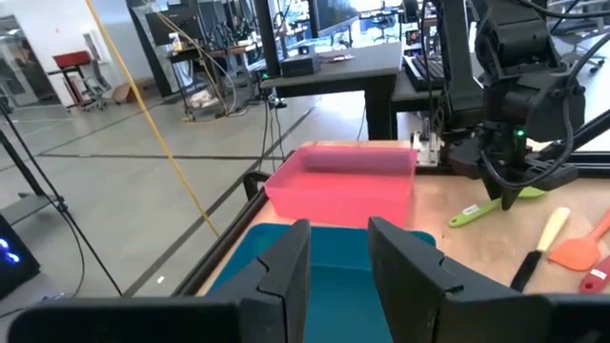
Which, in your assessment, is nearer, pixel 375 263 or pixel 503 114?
pixel 375 263

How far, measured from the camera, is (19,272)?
193.9cm

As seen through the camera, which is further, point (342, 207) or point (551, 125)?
point (342, 207)

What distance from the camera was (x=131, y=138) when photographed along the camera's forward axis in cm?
439.3

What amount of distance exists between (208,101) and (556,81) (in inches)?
201.51

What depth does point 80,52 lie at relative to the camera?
18.098ft

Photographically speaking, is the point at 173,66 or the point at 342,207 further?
the point at 173,66

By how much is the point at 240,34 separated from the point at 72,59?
3.26 meters

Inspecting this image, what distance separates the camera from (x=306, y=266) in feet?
0.29

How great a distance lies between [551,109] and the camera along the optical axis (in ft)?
1.15

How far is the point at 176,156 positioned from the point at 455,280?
372.6cm

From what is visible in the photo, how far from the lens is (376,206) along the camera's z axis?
50.7 cm

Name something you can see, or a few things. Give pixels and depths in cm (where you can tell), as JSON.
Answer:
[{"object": "pink tray", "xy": [344, 186]}, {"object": "green utensil", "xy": [486, 210], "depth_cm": 49.9}, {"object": "blue tray", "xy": [333, 257], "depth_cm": 44.8}]

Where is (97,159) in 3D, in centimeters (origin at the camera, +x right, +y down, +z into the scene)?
(-261.1, -18.9, 380.8)

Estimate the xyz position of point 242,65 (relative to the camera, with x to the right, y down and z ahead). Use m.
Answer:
(-1.066, -1.799, 5.058)

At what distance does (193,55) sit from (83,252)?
10.984 feet

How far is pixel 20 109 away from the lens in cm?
563.8

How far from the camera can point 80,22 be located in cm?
539.0
